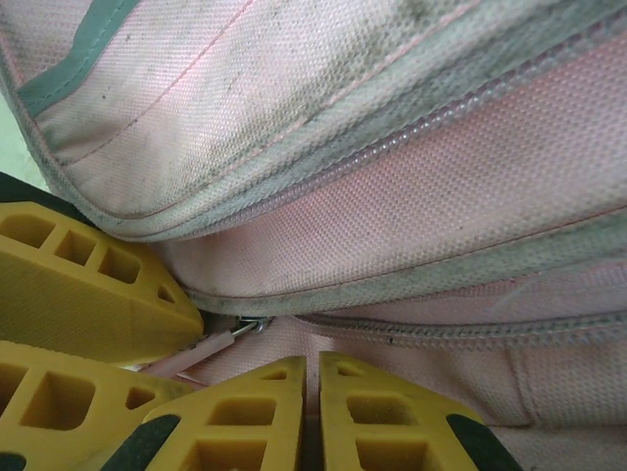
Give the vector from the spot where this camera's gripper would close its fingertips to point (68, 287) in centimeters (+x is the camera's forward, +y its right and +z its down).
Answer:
(0.3, -6.2, -2.0)

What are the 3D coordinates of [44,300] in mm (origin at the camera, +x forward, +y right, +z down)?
(98, -69, 17)

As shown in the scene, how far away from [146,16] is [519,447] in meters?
0.130

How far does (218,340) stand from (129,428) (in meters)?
0.041

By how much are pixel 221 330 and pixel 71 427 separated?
44 mm

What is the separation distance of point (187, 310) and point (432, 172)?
7.8cm

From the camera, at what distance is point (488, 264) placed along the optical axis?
0.066 m

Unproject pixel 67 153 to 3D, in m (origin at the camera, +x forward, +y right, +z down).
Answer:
(0.115, -0.073, -0.024)

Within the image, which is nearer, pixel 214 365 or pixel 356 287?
pixel 356 287

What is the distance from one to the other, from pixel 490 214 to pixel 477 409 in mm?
45

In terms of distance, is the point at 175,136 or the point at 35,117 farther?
the point at 35,117

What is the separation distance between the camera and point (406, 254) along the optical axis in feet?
0.236

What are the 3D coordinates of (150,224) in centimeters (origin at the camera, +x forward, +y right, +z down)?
(9.4, -3.9, -0.2)

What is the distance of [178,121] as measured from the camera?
90mm

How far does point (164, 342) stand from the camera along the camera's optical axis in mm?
112

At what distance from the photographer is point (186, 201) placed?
86 millimetres

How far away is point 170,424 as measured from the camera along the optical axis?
0.202ft

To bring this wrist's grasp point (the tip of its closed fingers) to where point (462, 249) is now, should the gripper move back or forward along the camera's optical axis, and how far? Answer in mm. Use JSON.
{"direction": "back", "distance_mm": 27}

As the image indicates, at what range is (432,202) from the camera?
6.8 cm

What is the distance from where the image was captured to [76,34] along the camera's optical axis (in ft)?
0.352

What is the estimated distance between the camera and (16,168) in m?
0.240

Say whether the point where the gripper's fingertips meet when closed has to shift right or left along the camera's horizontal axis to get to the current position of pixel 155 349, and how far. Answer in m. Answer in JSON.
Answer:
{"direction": "left", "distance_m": 0.047}

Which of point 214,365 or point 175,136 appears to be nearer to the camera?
point 175,136

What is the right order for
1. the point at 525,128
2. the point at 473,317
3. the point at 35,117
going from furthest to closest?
the point at 35,117 → the point at 473,317 → the point at 525,128

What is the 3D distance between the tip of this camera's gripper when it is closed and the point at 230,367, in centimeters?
3.9

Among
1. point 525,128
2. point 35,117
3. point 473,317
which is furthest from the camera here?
point 35,117

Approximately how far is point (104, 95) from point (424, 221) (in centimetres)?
9.1
